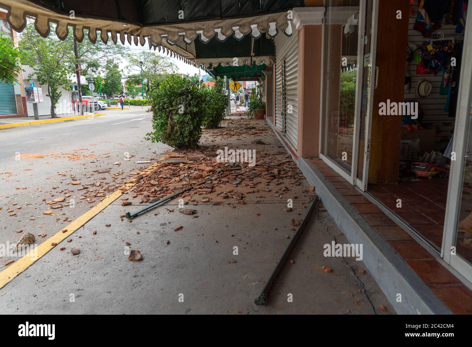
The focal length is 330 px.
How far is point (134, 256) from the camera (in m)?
3.44
